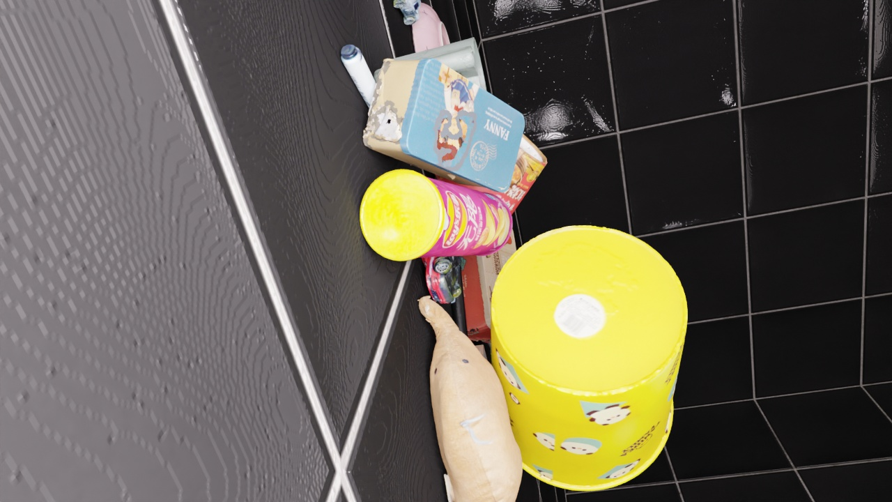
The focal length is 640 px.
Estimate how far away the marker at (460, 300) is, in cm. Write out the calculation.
Edges: (459, 257), (462, 332)
Real size across the line of sight ~ 9.9 cm
Apparent size = sqrt((462 - 459)**2 + (332 - 257)**2) = 75 px
Distance = focal length * real size / apparent size = 640 * 9.9 / 75 = 84.5 cm
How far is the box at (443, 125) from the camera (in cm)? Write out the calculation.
Edges: (373, 96), (518, 152)
Real size across the line of sight ~ 14.9 cm
Apparent size = sqrt((518 - 373)**2 + (152 - 96)**2) = 155 px
Distance = focal length * real size / apparent size = 640 * 14.9 / 155 = 61.5 cm
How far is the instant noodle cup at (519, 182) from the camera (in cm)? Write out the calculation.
Edges: (466, 187), (527, 136)
Real size across the line of sight ~ 11.0 cm
Apparent size = sqrt((527 - 466)**2 + (187 - 136)**2) = 80 px
Distance = focal length * real size / apparent size = 640 * 11.0 / 80 = 88.0 cm
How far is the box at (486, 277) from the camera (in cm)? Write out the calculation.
Edges: (510, 232), (478, 340)
Real size across the line of sight ~ 16.1 cm
Apparent size = sqrt((510 - 478)**2 + (340 - 232)**2) = 113 px
Distance = focal length * real size / apparent size = 640 * 16.1 / 113 = 91.2 cm
